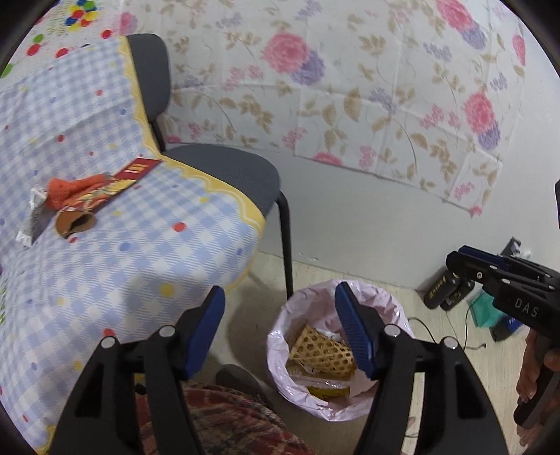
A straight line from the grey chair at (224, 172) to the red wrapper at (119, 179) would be 21.5 cm long.
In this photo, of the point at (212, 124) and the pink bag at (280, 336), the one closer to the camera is the pink bag at (280, 336).
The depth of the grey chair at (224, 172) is 32.6 cm.
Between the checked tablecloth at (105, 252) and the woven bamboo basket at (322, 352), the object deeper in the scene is the woven bamboo basket.
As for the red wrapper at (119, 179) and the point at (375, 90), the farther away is the point at (375, 90).
